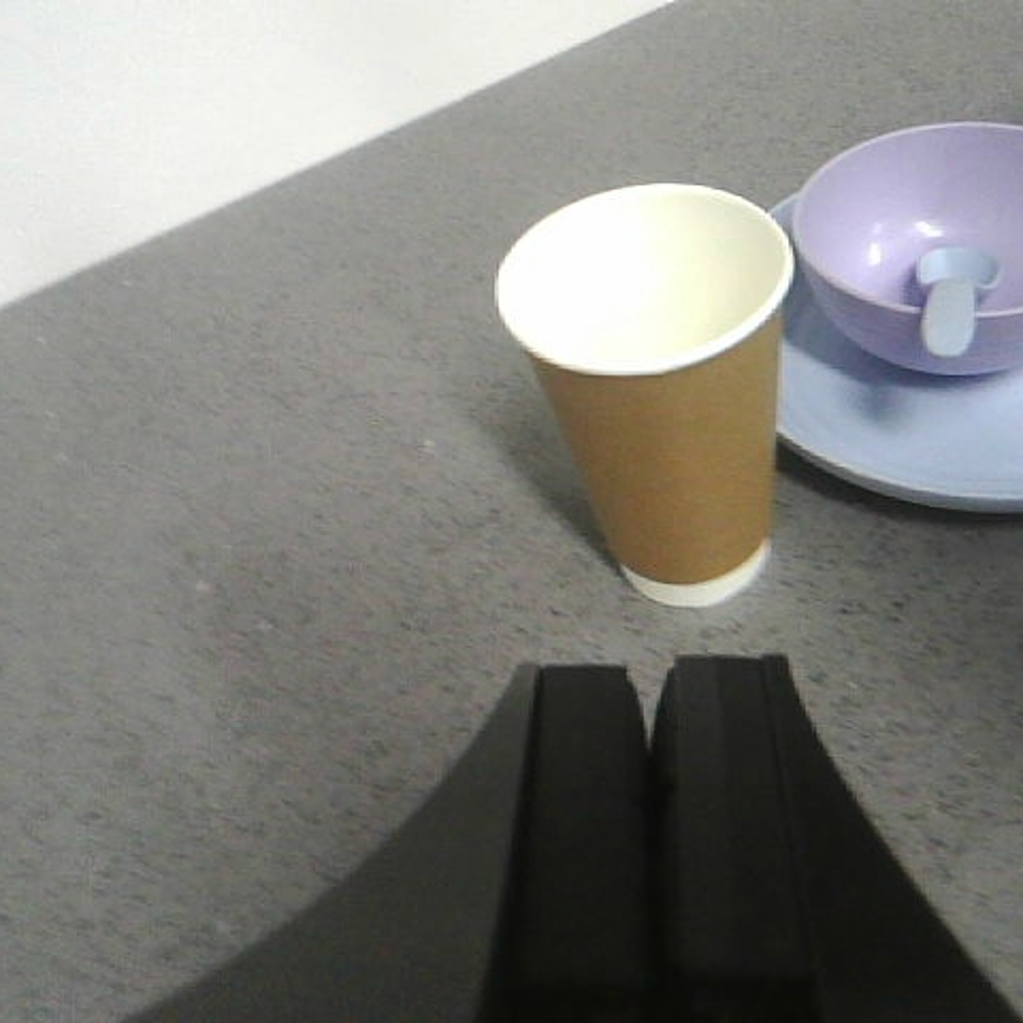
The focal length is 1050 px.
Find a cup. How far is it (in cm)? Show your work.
Pixel: (642, 293)
Edge pixels: (620, 564), (652, 184)
Apparent span = √((652 − 620)² + (564 − 184)²) = 381 px
Real span ≈ 13.5 cm
Depth = focal length × real span ÷ apparent span = 1050 × 13.5 ÷ 381 = 37.2 cm
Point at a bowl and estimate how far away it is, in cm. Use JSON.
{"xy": [1021, 192], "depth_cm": 47.0}
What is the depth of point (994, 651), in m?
0.357
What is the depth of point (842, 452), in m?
0.412
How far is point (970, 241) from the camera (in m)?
0.487
